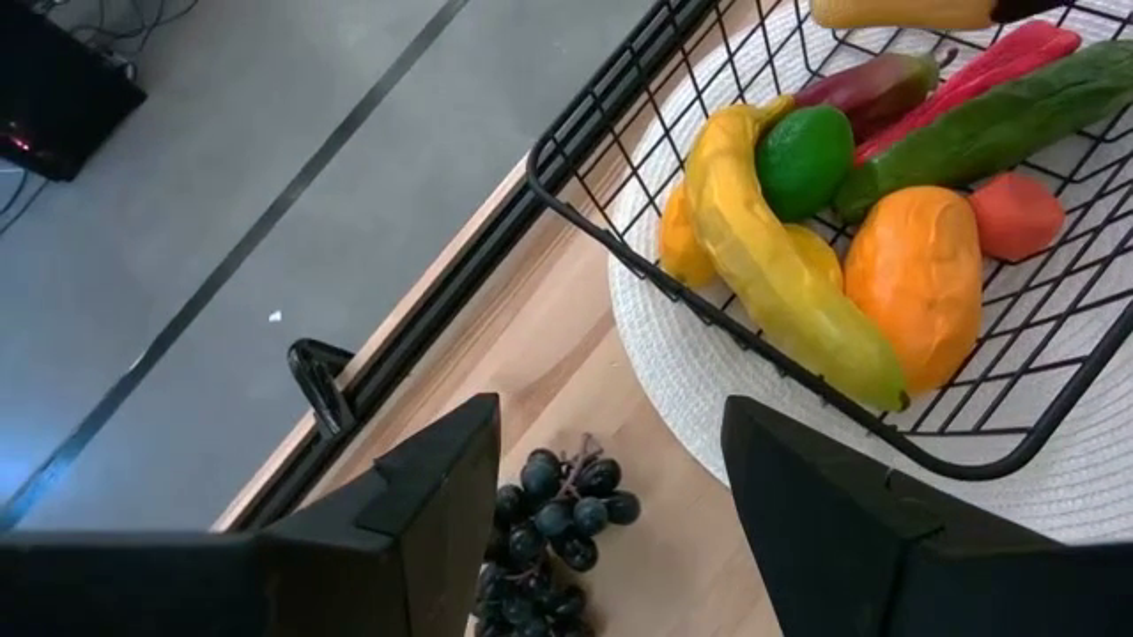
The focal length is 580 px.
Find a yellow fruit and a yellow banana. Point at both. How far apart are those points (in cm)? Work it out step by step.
Yellow fruit: at (914, 266), depth: about 26.2 cm
Yellow banana: at (816, 326), depth: about 25.4 cm
Gap across the image: about 5.6 cm
Depth gap = 26.2 - 25.4 = 0.8 cm
Total distance = sqrt(gap across the image^2 + depth gap^2) = sqrt(5.6^2 + 0.8^2) = 5.7 cm
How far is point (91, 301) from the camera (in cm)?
188.3
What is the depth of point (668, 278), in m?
0.25
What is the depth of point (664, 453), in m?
0.33
